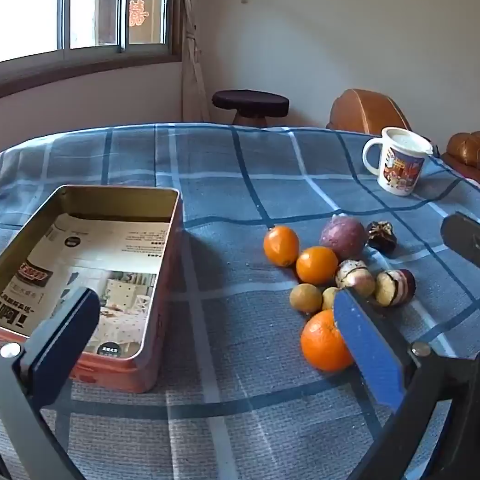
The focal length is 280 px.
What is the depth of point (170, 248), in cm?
23.4
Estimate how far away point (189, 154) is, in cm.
42.3
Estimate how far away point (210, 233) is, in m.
0.31
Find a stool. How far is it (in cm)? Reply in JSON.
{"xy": [252, 106], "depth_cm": 199.4}
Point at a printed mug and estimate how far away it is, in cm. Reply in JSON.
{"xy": [406, 150], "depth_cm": 36.7}
